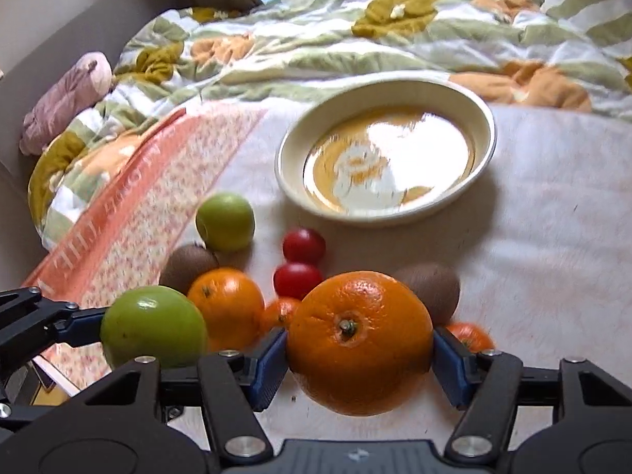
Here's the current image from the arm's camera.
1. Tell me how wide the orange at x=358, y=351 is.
4.8 cm
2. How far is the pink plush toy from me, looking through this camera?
92.9 cm
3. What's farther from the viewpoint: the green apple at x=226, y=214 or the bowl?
The bowl
